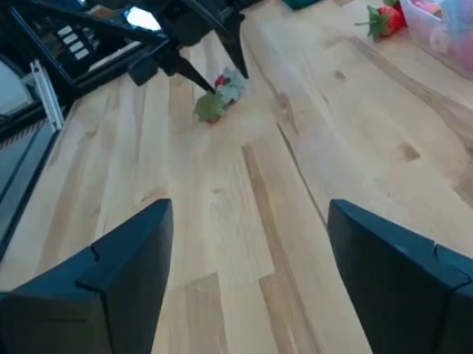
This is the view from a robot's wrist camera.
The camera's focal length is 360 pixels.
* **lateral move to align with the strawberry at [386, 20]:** Right 0.163 metres
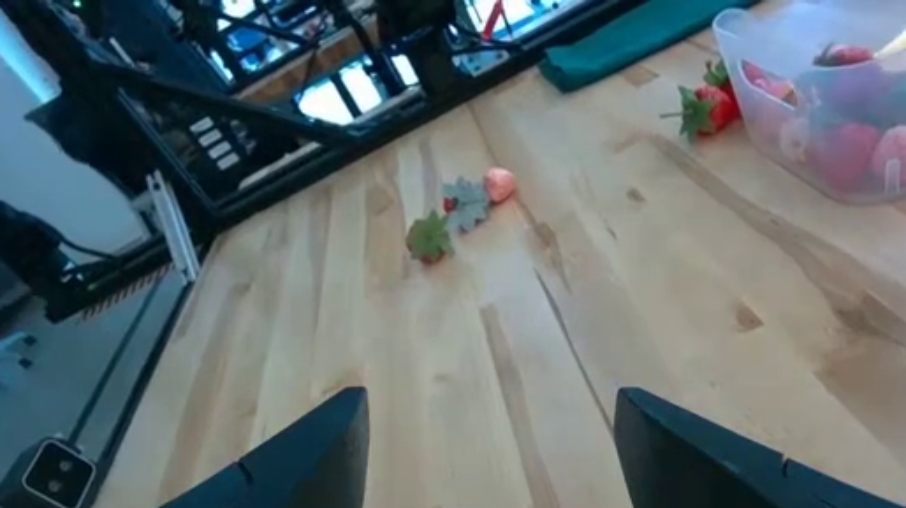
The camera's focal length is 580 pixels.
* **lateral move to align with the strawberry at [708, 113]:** Right 0.163 metres
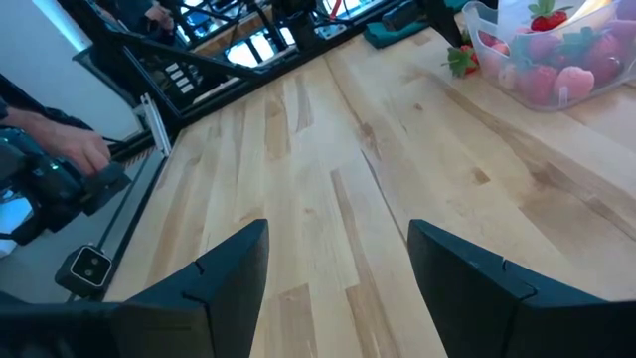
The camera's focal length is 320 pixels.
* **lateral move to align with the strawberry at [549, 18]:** Right 0.224 metres
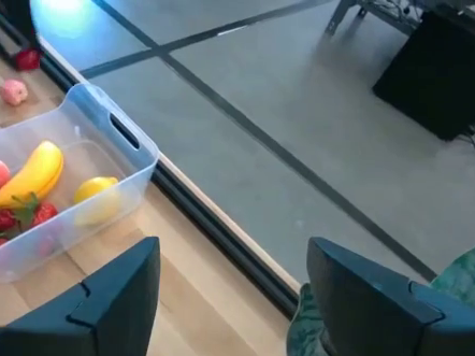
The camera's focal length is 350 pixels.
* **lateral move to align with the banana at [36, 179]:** Left 0.191 metres
